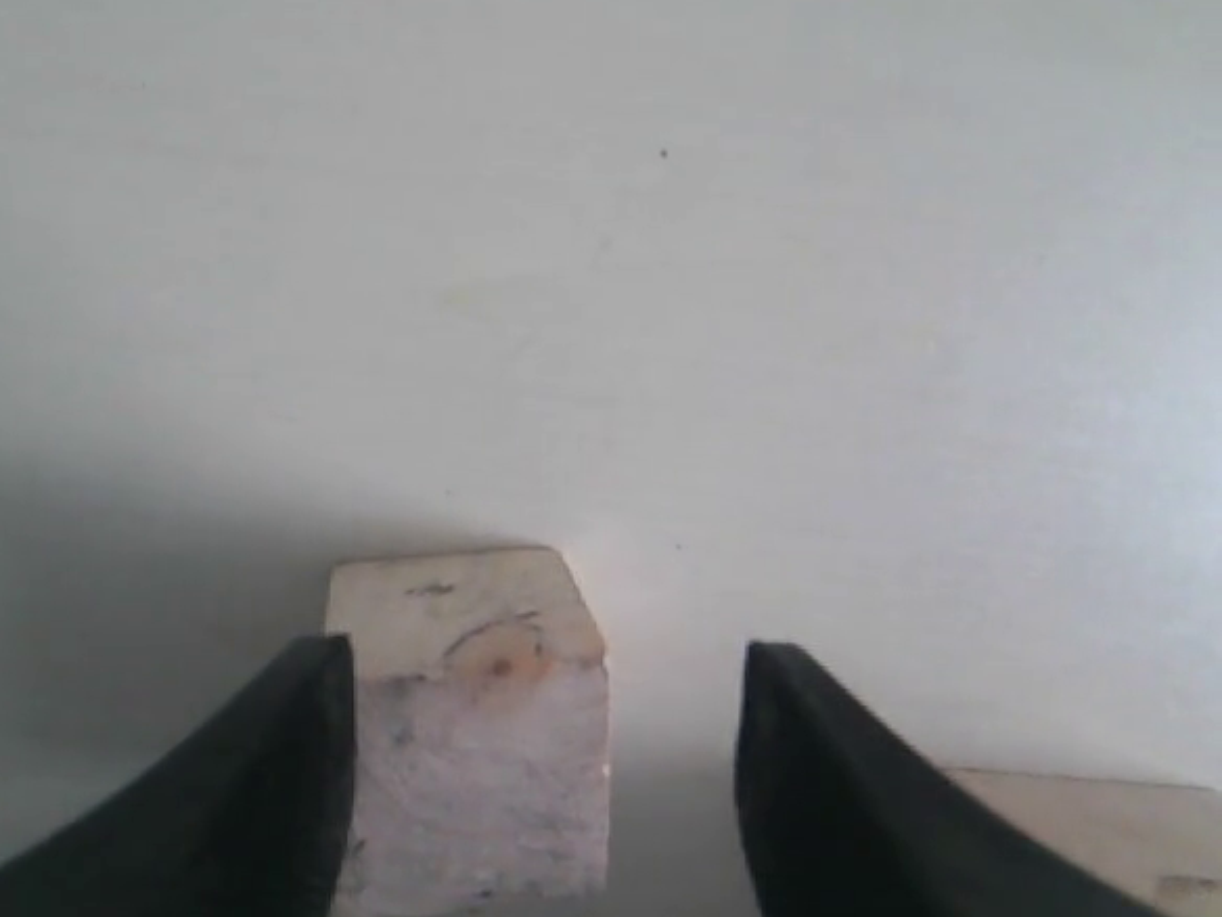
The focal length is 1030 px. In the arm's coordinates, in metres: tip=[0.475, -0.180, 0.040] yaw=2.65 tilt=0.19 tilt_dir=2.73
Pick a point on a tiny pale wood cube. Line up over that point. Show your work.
Tiny pale wood cube: at (480, 811)
Spot straight below the gripper: (522, 604)
Gap right in the picture ~ -0.008 m
Gap up in the picture ~ -0.027 m
Picture right, in the arm's axes = (cos(yaw), sin(yaw)) = (cos(2.65), sin(2.65)) = (-0.882, 0.472)
Picture up, in the arm's axes = (-sin(yaw), cos(yaw)) = (-0.472, -0.882)
Move = gap right * picture right + gap up * picture up = -0.008 * (-0.882, 0.472) + (-0.027) * (-0.472, -0.882) = (0.020, 0.020) m
New position = tip + move = (0.475, -0.180) + (0.020, 0.020) = (0.495, -0.160) m
Length of the move = sqrt(0.020**2 + 0.020**2) = 0.028 m
Lined up already (within 0.02 m)? 0.028 >= 0.02, so no
